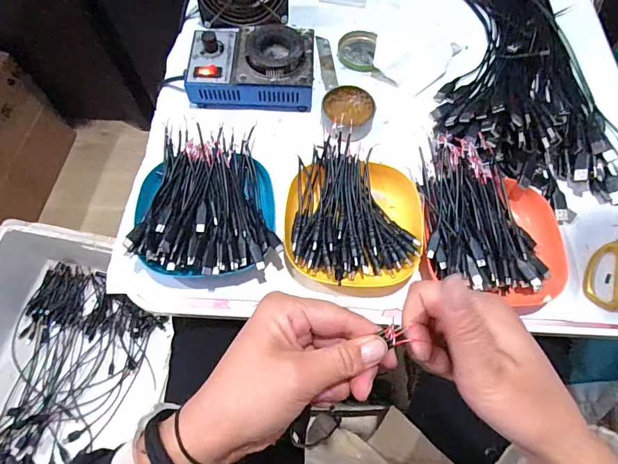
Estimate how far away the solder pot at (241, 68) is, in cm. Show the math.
Edges: (186, 69), (313, 69)
Actual size ≈ 15.6 cm
Size in pixels = 313 - 186 = 127 px
Focal length ≈ 410 px
Distance from the camera = focal length × actual size / size in pixels = 410 × 15.6 / 127 = 50.4 cm
